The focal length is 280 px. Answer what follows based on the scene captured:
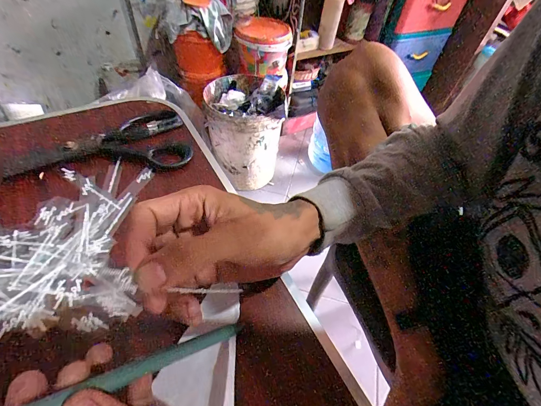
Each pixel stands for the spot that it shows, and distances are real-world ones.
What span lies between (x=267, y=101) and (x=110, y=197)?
2.841 feet

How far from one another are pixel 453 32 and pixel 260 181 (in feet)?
3.459

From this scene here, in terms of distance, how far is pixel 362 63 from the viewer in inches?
14.07

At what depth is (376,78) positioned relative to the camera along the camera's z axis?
0.372 meters

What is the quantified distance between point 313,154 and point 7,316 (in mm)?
1177

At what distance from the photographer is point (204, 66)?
116.8cm

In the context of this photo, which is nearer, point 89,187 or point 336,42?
point 89,187

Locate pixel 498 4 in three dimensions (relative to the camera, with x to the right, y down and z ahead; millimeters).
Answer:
(946, -821, 1181)

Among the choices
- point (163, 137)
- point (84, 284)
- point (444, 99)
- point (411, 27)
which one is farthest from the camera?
point (444, 99)

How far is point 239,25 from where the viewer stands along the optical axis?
3.460ft

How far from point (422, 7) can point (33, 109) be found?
153.5 centimetres

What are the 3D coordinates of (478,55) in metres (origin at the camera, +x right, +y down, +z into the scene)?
(0.964, -0.684, 1.319)

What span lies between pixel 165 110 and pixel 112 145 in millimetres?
91

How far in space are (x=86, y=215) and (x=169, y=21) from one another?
0.944 metres

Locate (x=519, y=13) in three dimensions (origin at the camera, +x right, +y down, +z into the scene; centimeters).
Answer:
(104.9, -80.1, 120.2)

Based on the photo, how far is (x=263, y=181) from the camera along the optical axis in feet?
3.991

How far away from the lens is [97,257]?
10.24 inches

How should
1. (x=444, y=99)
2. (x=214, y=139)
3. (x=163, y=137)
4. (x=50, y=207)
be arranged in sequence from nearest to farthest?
(x=50, y=207), (x=163, y=137), (x=214, y=139), (x=444, y=99)

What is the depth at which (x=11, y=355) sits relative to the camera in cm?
21.0

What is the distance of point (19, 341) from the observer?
0.215m

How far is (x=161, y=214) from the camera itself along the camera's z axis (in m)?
0.191

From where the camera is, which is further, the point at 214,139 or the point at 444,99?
the point at 444,99

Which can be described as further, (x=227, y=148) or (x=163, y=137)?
(x=227, y=148)
